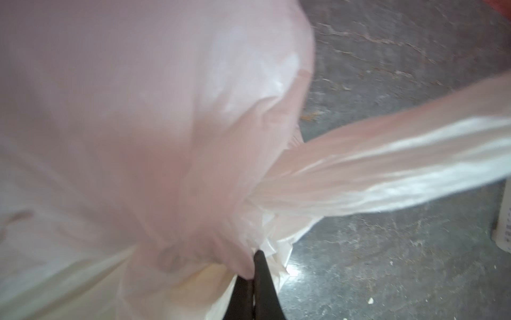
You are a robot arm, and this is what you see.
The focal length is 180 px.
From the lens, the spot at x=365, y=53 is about 23.5 cm away.
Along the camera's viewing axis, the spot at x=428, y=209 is 28.6 cm out.
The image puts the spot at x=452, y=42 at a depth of 28.6 cm.
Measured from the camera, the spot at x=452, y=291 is 31.5 cm away.
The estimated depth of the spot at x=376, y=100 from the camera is 24.4 cm.
